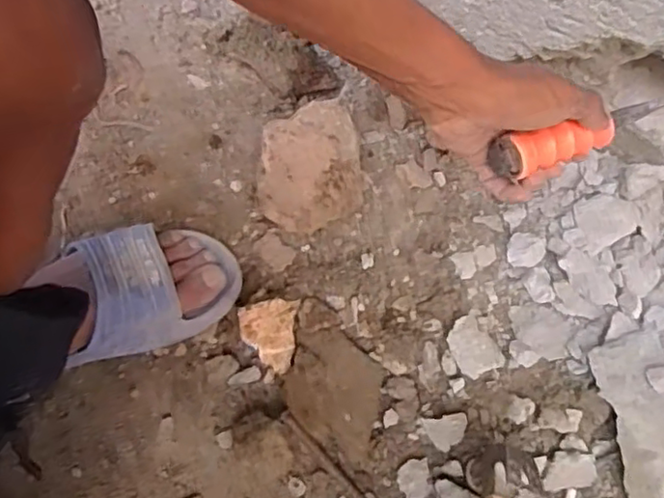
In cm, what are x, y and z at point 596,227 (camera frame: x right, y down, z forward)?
(25.9, -2.1, 59.4)

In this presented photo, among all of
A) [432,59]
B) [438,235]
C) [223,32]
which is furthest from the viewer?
[223,32]

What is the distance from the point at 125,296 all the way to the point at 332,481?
24.4 centimetres

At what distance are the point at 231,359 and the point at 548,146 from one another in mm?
338

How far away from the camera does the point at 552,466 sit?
52.1 cm

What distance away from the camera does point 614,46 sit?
19.79 inches

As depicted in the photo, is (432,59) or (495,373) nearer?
(432,59)

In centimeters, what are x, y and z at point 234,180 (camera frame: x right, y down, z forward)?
(-9.8, -6.8, 63.2)

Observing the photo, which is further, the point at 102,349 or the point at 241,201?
the point at 241,201

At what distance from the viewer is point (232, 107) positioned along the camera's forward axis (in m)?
0.65

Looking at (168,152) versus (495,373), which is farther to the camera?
(168,152)

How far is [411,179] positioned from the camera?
1.974 ft

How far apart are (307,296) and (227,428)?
0.459 feet

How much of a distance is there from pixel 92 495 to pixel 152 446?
0.219ft

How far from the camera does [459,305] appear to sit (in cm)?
57.1

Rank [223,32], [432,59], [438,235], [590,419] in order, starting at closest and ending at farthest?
[432,59] → [590,419] → [438,235] → [223,32]

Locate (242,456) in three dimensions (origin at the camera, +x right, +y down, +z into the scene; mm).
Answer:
(-76, 179, 542)

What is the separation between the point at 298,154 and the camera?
0.58 m

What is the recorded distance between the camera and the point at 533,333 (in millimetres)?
552

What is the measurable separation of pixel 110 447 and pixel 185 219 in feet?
0.74

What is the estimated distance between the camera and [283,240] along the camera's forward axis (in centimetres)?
61.6

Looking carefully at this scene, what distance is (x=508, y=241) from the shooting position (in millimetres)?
589

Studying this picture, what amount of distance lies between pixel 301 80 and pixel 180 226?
0.624 feet
